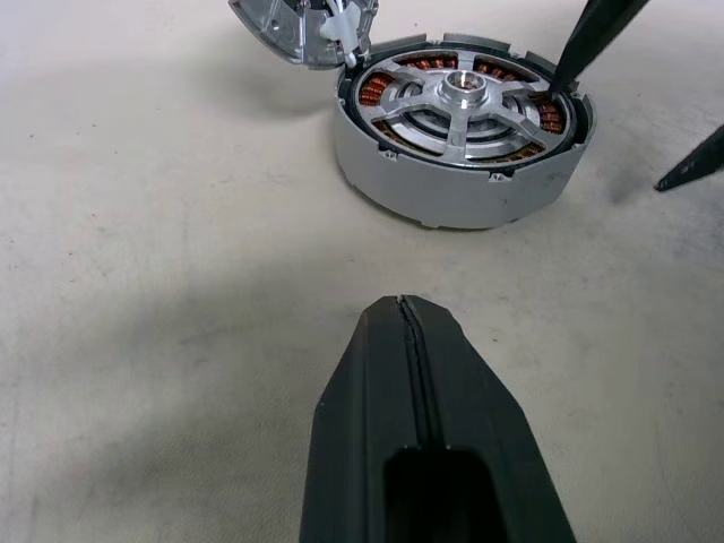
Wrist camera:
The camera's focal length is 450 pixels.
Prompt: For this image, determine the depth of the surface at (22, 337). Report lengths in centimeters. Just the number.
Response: 12.0

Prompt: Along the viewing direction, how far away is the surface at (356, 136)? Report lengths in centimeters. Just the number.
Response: 14.2

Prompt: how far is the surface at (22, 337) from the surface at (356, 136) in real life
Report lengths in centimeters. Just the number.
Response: 11.2

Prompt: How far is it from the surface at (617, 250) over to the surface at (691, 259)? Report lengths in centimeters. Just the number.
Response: 2.4

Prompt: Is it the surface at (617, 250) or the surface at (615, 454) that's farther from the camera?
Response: surface at (617, 250)

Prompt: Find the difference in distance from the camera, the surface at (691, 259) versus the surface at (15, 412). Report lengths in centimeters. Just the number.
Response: 3.6

